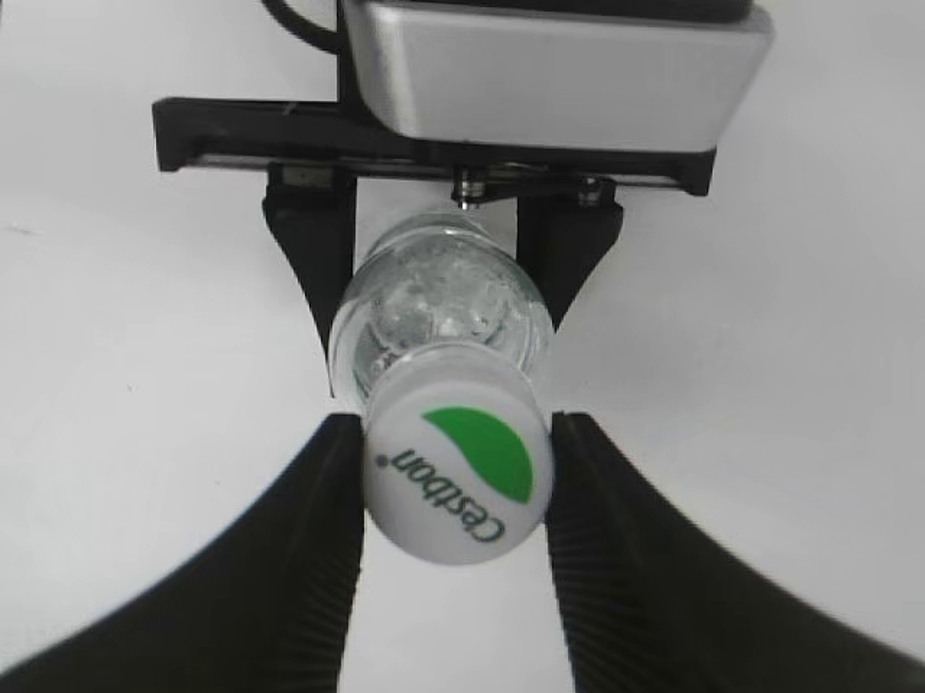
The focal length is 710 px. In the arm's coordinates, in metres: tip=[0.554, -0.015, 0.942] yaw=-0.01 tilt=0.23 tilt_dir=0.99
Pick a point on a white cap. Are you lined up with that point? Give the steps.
White cap: pixel (455, 468)
Spot straight below the gripper: (459, 468)
Gap right in the picture ≈ -0.002 m
Gap up in the picture ≈ 0.005 m
Picture right, in the arm's axes = (cos(yaw), sin(yaw)) = (cos(-0.01), sin(-0.01)) = (1.000, -0.010)
Picture up, in the arm's axes = (-sin(yaw), cos(yaw)) = (0.010, 1.000)
Move = gap right × picture right + gap up × picture up = -0.002 × (1.000, -0.010) + 0.005 × (0.010, 1.000) = (-0.002, 0.005) m
Goal = tip + move = (0.554, -0.015) + (-0.002, 0.005) = (0.552, -0.010) m
Length of the move = √((-0.002)² + 0.005²) = 0.005 m
Lined up (within 0.02 m)? 0.005 < 0.02, so yes
